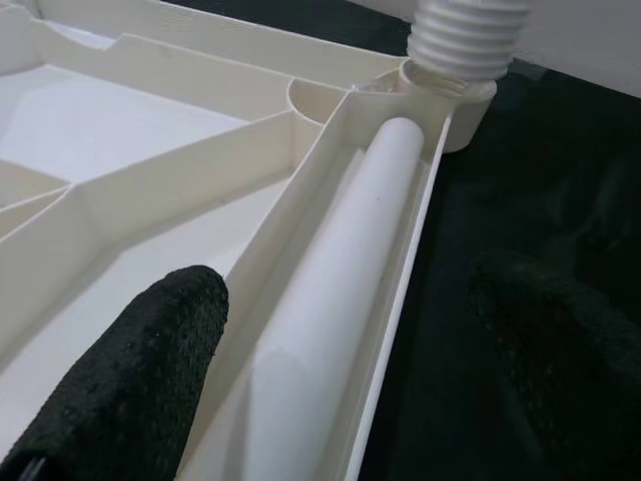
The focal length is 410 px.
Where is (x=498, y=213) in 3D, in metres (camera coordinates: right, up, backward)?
(0.093, 0.015, -0.211)

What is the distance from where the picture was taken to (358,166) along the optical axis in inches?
8.48

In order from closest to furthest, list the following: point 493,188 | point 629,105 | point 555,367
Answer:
point 555,367 < point 493,188 < point 629,105

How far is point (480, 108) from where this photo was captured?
0.216 metres

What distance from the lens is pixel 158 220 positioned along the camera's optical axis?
177 mm

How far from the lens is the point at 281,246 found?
0.171 metres

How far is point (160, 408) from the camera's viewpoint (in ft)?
0.213

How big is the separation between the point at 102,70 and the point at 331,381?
0.244 meters

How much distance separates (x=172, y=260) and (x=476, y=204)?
0.153 meters

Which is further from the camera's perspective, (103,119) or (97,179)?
(103,119)

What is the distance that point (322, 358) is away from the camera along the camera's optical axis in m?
0.116

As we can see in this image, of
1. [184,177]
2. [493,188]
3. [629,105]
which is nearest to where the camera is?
[184,177]

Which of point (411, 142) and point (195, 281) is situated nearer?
point (195, 281)

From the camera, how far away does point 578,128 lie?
27.9cm

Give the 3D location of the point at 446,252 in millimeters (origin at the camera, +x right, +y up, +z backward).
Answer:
(58, -5, -190)

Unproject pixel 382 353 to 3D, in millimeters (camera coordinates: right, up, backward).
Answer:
(17, -31, -115)

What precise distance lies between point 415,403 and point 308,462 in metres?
0.052

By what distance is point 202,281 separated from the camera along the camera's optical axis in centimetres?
8.7

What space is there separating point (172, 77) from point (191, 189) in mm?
102

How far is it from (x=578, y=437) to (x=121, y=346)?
7.4 cm

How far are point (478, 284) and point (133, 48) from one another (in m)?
0.245

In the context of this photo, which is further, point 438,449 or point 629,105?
point 629,105

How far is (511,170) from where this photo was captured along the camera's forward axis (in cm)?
23.7
